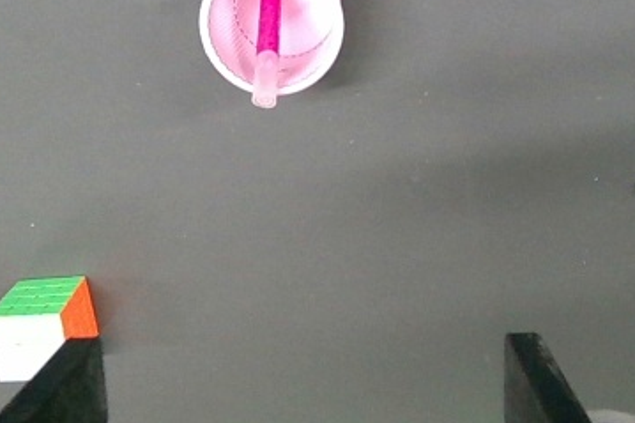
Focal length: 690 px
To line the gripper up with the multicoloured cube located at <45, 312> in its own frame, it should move 230 mm left and 120 mm down.
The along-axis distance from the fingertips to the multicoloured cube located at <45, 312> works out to 361 mm.
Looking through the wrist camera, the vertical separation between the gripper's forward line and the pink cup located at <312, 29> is 100 mm up.
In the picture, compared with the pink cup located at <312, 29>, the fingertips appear lower.
